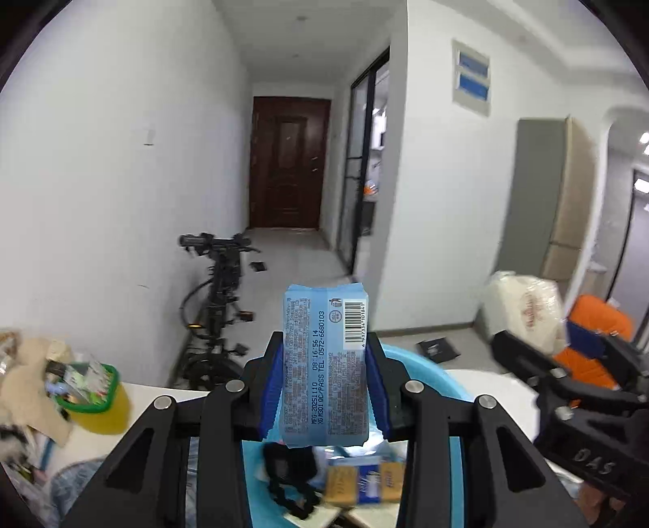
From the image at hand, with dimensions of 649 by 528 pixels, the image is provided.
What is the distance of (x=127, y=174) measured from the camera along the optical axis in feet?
2.29

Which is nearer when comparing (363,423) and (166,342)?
(363,423)

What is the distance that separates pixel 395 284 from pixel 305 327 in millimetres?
1537

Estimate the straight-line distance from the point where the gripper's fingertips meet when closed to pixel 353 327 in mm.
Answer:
25

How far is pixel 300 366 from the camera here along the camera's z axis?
0.11 meters

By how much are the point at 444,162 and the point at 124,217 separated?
64.88 inches

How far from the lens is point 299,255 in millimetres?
3075

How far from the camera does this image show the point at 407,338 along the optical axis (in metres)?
1.73

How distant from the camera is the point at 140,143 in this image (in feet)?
2.41

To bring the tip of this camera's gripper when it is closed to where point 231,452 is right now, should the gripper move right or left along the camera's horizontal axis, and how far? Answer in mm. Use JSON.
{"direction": "left", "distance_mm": 24}

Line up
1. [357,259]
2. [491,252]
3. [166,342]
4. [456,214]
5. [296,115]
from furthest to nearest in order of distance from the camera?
[296,115], [357,259], [491,252], [456,214], [166,342]

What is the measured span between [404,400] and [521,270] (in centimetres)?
181.3

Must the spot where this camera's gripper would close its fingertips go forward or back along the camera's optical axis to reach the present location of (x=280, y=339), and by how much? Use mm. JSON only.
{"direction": "back", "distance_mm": 20}

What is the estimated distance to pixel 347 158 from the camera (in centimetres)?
271.0

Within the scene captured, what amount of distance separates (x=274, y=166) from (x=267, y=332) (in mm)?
2844

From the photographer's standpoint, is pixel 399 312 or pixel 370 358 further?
pixel 399 312

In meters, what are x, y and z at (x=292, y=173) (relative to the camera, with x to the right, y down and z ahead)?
(-0.503, -1.572, 3.655)

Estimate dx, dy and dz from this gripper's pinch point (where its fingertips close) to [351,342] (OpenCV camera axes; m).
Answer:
(0.013, -0.004, -0.021)

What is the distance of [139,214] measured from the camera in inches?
33.51

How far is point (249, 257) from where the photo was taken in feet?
9.40

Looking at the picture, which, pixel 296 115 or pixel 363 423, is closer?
pixel 363 423

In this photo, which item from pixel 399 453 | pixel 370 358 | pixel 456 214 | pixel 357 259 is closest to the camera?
pixel 370 358

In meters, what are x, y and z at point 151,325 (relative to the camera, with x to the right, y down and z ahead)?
(-0.835, 0.246, 0.975)

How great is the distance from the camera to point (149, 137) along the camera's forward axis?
0.79 m

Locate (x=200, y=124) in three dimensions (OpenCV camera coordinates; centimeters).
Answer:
(-87.1, -105.3, 136.4)

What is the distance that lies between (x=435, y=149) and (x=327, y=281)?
63.77 inches

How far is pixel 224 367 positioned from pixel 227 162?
2148 millimetres
